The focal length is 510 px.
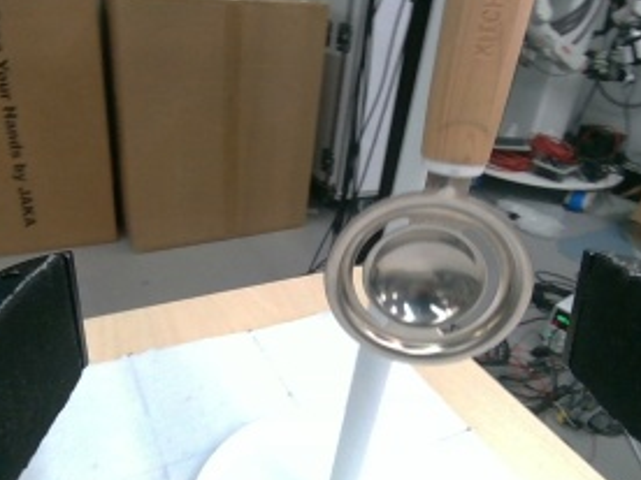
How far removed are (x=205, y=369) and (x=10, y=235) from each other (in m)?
1.518

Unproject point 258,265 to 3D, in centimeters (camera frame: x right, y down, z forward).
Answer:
(-23.4, 9.6, 187.6)

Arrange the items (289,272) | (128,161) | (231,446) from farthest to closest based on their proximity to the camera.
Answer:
(289,272) > (128,161) > (231,446)

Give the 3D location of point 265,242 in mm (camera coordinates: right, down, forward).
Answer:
(-225, 10, 2036)

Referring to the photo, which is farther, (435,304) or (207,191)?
(207,191)

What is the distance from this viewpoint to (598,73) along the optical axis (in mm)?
2601

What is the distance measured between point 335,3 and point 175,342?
1.807 meters

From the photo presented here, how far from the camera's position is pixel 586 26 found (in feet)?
8.366

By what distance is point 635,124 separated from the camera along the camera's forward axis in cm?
304.2

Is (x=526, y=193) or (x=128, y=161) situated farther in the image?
(x=526, y=193)

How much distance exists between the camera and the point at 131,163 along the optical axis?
1665mm

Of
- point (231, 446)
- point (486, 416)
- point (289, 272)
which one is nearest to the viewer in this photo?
point (231, 446)

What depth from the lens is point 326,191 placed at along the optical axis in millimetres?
2341

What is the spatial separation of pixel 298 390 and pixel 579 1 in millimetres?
2671

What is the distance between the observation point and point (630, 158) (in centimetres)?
299.7

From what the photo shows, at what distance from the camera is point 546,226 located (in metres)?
2.486

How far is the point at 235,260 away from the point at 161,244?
0.949ft

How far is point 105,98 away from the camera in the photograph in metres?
1.658

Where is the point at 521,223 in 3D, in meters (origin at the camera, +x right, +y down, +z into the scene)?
(0.932, -0.075, 2.473)

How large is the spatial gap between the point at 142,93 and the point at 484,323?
161.6cm

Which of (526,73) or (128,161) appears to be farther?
(526,73)

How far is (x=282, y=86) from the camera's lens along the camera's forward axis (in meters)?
1.835

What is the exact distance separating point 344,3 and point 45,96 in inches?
45.55
